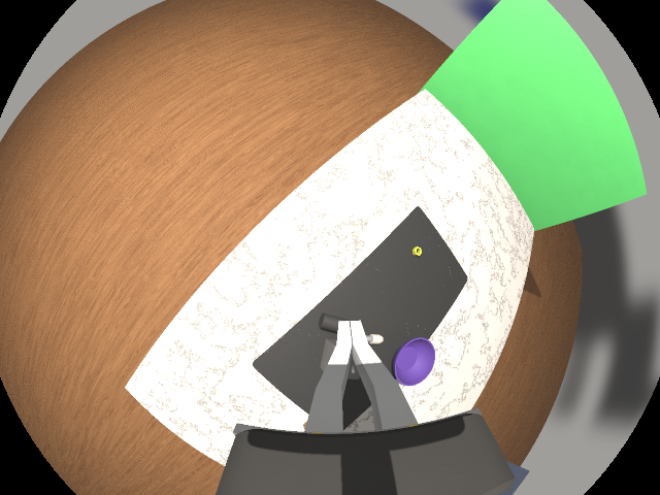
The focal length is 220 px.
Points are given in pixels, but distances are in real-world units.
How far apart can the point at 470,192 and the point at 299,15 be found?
260.8cm

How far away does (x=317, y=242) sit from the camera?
0.365 metres

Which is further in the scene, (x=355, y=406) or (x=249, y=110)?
(x=249, y=110)

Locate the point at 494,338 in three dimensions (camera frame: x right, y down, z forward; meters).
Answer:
(0.450, 0.250, 0.450)

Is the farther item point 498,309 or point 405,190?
point 498,309

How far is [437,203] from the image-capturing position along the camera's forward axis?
46.0 cm

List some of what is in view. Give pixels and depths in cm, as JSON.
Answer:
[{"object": "plug", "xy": [330, 322], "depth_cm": 32.0}, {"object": "nut", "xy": [419, 251], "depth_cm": 41.2}, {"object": "bowl", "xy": [414, 361], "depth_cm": 36.8}]

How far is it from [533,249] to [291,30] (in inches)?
128.17

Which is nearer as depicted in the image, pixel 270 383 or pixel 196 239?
pixel 270 383

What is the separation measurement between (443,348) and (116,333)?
4.329ft

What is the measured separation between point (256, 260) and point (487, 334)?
576 mm

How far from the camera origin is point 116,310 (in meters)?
0.671

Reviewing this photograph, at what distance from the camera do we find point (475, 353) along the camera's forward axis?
422mm

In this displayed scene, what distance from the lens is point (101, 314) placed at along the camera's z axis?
63.5 centimetres

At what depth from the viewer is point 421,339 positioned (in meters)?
0.352

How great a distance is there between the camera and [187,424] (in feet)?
0.781

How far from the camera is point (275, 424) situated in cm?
28.4

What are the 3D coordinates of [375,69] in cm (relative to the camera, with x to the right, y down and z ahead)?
(39.3, -152.5, 143.2)
